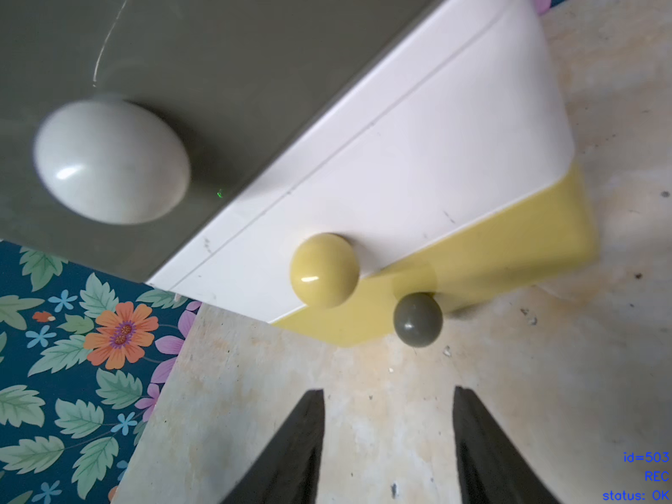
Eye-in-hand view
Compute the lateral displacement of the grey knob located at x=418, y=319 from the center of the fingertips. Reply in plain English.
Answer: Taken left-right from the claw, the grey knob located at x=418, y=319 is located 2.0 cm to the right.
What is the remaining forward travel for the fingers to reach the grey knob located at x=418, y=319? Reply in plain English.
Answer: The approach depth from the fingertips to the grey knob located at x=418, y=319 is about 5.9 cm.
